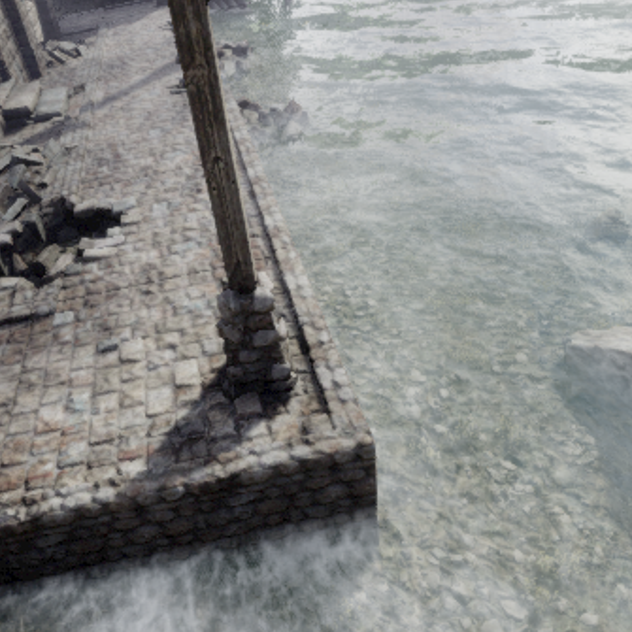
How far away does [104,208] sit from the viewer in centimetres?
1108

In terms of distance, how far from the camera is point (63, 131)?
47.5 ft

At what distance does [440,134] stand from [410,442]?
11183 millimetres

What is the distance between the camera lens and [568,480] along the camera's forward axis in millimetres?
7875

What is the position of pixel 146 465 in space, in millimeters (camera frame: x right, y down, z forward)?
(-1801, 1572, 6098)

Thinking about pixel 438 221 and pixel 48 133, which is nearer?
pixel 438 221

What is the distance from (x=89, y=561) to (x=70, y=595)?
1.83 ft

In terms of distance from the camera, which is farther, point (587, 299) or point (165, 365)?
point (587, 299)

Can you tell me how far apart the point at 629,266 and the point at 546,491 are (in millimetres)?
5659

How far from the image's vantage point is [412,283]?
11413mm

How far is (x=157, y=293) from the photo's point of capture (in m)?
8.63

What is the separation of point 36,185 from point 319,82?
40.6 ft

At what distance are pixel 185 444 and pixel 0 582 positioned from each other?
8.15 ft

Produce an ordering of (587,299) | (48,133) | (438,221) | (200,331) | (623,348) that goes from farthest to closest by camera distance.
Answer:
(48,133)
(438,221)
(587,299)
(623,348)
(200,331)

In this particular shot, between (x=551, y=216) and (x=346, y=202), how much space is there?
4285 millimetres

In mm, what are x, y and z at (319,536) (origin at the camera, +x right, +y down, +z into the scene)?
(13, 2500, 6730)

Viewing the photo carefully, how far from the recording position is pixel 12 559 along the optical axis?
582cm

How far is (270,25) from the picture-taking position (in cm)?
2869

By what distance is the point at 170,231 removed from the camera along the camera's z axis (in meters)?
10.1

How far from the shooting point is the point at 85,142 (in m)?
13.8

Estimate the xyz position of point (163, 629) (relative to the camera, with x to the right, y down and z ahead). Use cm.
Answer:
(-163, 332, 607)

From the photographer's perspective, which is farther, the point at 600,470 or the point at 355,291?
the point at 355,291

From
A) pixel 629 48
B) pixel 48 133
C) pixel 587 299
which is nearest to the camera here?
pixel 587 299
